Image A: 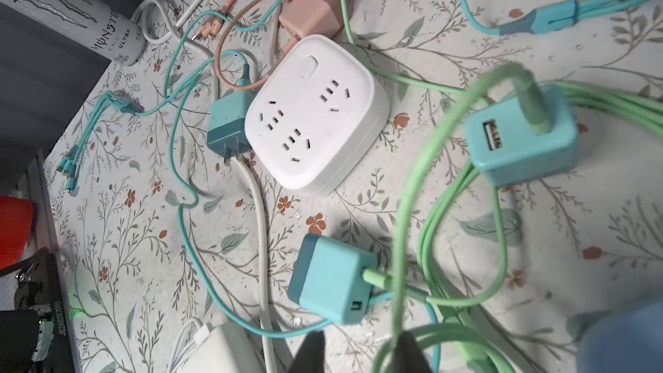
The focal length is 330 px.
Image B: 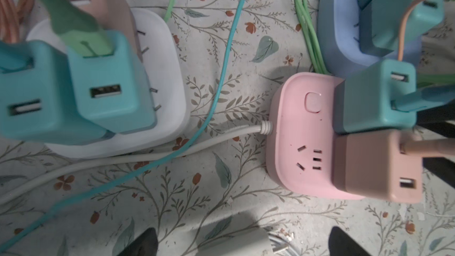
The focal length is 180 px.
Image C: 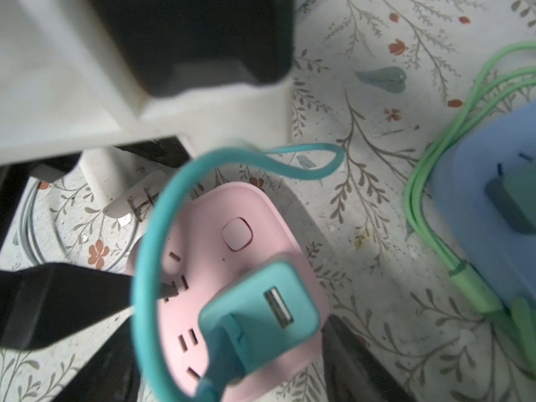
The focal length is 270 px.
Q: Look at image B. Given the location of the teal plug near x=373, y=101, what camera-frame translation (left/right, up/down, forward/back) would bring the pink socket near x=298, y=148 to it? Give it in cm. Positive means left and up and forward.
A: (-3.7, 3.0, -3.2)
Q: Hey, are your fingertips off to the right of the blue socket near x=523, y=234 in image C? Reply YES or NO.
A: NO
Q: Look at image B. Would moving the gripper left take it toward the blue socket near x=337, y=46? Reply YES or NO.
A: NO
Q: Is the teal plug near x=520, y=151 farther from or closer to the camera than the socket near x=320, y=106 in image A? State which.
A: closer
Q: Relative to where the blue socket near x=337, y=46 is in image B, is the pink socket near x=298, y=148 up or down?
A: down
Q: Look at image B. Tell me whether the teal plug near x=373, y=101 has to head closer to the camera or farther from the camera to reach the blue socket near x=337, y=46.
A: farther
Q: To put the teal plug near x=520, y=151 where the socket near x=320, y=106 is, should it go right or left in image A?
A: left
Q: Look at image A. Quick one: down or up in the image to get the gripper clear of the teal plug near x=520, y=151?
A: down
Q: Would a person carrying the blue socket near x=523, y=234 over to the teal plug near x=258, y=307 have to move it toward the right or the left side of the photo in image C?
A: left
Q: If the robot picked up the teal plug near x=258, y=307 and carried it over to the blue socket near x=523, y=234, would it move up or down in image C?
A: up
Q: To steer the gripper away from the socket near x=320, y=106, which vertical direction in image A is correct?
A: down
